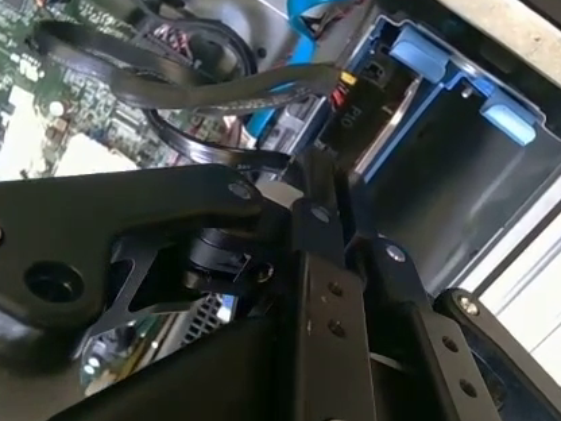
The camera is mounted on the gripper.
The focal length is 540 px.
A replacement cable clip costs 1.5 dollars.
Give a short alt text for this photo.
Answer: A black robot gripper reaches over the cables and circuit board of an opened computer.
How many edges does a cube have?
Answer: Twelve edges
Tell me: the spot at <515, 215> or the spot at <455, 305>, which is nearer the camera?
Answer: The spot at <455, 305> is nearer the lens.
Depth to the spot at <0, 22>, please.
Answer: Depth: 0.308 meters.
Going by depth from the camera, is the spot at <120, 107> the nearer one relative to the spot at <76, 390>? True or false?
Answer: False
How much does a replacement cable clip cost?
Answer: A replacement cable clip costs 1.5 dollars.
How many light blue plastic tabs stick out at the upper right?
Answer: Two
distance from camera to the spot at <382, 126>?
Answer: Around 0.168 meters.
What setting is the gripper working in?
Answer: Inside an open computer case
